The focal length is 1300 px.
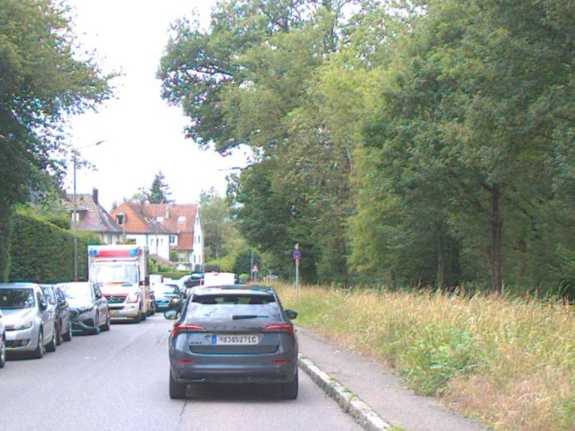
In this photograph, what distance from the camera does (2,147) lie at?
36029mm

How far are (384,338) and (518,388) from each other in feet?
36.6

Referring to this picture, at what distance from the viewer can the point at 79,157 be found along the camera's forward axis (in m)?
37.0

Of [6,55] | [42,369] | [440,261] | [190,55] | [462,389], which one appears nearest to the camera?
[462,389]

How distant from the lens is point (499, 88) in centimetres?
2319

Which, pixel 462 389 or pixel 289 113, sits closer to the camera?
pixel 462 389

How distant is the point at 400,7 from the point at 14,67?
2093 centimetres

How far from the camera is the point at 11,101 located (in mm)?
33925

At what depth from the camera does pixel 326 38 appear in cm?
6709

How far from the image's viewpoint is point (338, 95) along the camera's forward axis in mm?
51684

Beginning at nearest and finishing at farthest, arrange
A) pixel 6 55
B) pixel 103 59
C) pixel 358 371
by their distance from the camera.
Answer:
1. pixel 358 371
2. pixel 6 55
3. pixel 103 59

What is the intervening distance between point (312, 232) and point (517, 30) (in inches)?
1769

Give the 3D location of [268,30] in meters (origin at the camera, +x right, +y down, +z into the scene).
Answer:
(-1.12, -10.06, 74.59)

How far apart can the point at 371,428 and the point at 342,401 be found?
9.22 ft

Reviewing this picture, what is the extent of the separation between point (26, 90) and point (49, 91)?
3.04 m

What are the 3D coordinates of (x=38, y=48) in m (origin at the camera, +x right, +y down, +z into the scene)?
(-6.19, -3.94, 32.32)

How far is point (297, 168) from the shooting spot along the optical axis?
66.7 metres

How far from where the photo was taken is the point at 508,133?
23316 mm

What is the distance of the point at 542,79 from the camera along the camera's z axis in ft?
76.5

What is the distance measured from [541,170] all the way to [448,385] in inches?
325

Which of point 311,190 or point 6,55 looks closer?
point 6,55

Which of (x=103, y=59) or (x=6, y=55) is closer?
(x=6, y=55)

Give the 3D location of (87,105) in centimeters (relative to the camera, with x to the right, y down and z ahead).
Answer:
(-502, -262, 3253)
